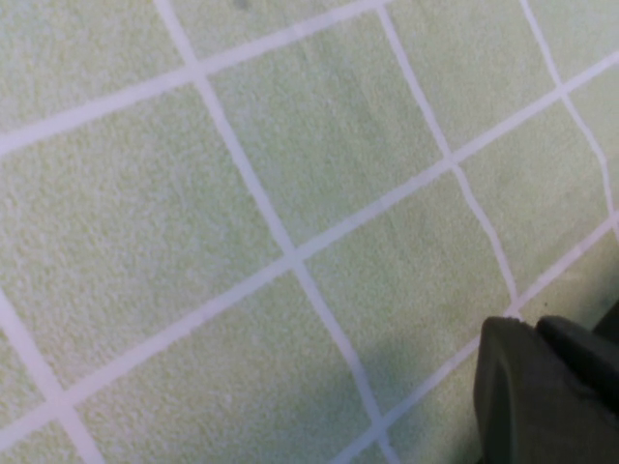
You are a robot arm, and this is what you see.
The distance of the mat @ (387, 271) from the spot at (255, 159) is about thirty-seven millimetres.
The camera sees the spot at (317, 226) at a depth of one hundred seventeen millimetres.
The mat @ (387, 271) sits one hundred twenty-three millimetres from the camera.
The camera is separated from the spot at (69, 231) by ninety-five millimetres.
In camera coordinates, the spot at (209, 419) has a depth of one hundred two millimetres.
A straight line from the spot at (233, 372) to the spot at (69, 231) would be thirty-seven millimetres long.
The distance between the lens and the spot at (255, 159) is one hundred twelve millimetres.
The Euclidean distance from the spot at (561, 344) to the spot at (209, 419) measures sixty-one millimetres.
